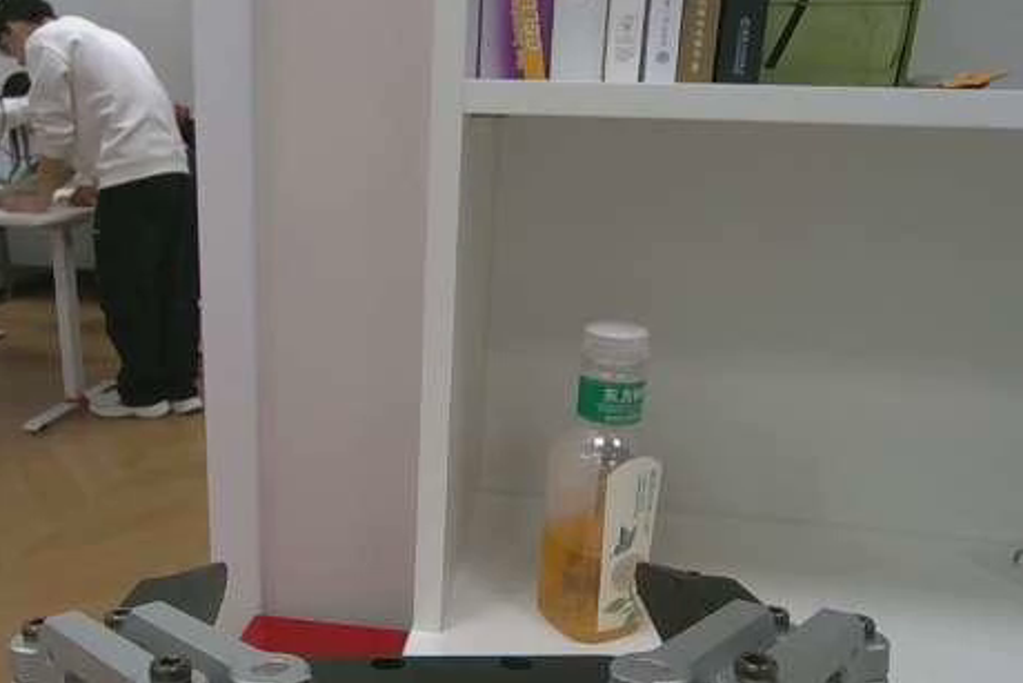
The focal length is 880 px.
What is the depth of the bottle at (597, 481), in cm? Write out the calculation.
Actual span ≈ 6.8 cm
Edge pixels: (547, 477), (658, 487)
Span in pixels = √((658 − 547)² + (487 − 477)²) = 111 px
Distance = focal length × actual span ÷ span in pixels = 880 × 6.8 ÷ 111 = 53.9 cm
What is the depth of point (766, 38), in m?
0.55
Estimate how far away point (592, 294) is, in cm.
72.9
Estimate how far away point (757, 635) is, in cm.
16.0
